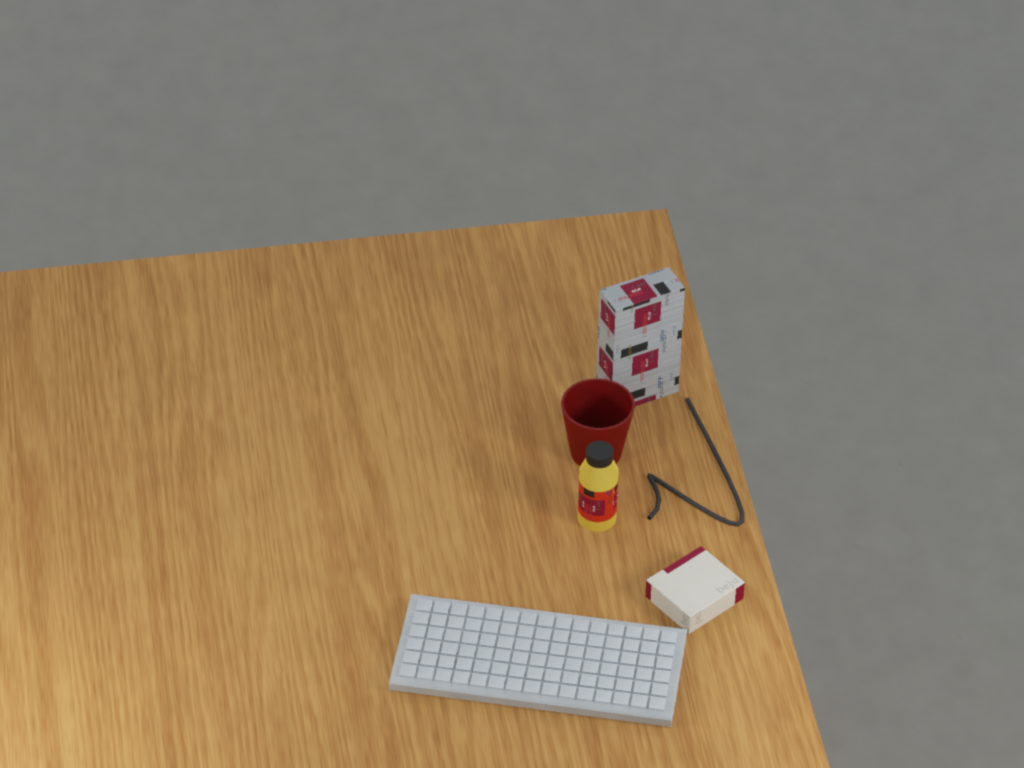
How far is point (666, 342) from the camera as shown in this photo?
3833 mm

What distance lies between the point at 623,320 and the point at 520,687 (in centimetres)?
46.6

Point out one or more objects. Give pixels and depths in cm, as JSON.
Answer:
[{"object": "cup", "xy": [597, 416], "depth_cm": 382.9}]

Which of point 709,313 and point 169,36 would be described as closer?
point 709,313

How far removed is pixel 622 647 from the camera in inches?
141.49

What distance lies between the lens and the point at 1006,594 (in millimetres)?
4646

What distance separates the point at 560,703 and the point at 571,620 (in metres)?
0.12

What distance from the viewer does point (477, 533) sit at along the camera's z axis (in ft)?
12.24

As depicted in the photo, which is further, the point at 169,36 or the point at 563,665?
the point at 169,36

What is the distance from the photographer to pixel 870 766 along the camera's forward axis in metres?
4.42

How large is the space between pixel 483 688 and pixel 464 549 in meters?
0.22

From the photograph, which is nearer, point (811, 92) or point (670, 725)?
point (670, 725)

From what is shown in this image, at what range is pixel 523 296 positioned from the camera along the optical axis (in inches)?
158.07

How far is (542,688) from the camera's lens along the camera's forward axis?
3547 millimetres

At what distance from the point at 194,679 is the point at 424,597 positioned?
0.870 ft

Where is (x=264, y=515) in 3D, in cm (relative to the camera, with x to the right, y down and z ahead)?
(-27.5, 14.6, 374.8)

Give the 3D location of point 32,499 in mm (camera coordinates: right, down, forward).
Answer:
(-536, 129, 3762)

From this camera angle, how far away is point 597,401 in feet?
12.52
